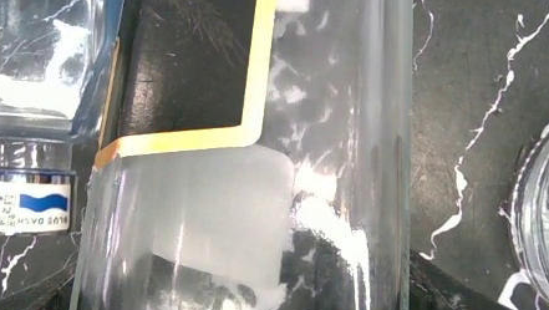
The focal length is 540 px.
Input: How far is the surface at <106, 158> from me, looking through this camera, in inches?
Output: 4.2 inches or so.
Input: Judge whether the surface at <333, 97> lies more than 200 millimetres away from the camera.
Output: no
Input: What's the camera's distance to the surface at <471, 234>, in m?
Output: It's roughly 0.208 metres from the lens.
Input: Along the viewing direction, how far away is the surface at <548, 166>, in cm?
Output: Roughly 17.8 centimetres.
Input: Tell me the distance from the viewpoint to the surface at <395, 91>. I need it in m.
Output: The camera is 0.112 metres from the surface at <395, 91>.
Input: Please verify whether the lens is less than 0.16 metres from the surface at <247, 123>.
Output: yes
